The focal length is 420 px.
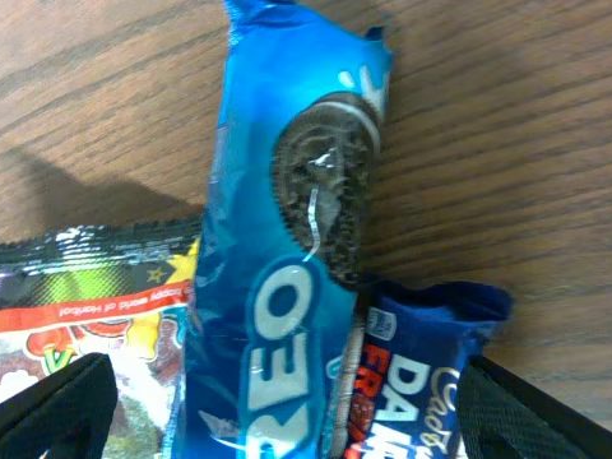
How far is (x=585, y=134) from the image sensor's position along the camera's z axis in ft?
0.377

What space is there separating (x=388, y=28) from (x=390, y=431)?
0.385 feet

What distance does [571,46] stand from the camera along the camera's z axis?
0.381 feet

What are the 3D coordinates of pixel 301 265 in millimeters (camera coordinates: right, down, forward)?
(-1, 8, 92)

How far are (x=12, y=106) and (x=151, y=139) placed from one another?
0.265 feet

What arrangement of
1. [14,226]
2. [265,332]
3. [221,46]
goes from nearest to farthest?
[265,332], [221,46], [14,226]

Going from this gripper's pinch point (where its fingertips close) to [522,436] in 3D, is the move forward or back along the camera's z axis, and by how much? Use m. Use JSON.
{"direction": "back", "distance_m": 0.021}

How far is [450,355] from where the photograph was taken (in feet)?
0.345

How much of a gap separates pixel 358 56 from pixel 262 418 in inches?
3.36

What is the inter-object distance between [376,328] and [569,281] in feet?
0.178

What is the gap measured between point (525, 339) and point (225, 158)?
0.096m

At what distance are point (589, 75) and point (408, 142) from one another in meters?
0.049

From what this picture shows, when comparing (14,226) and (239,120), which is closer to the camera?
(239,120)

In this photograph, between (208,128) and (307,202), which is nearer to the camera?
(307,202)

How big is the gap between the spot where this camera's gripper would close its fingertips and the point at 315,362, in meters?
0.009

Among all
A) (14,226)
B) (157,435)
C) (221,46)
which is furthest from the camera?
(14,226)

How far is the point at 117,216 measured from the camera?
16.1 centimetres

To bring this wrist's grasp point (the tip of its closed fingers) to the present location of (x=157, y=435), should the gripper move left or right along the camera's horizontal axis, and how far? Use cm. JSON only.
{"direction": "left", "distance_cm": 3.6}

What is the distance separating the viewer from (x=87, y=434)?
84mm

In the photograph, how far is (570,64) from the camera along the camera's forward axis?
116 mm

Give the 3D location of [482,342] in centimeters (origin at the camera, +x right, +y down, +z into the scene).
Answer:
(4.5, 2.9, 10.7)

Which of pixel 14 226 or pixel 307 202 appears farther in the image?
pixel 14 226

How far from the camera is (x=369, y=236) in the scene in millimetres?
132

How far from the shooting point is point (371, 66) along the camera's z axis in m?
0.097

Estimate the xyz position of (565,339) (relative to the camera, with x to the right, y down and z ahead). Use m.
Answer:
(0.071, 0.030, 0.116)

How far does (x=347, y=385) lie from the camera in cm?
11.3

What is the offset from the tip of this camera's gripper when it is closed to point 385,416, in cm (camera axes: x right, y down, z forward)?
(2.7, 1.5, 1.3)
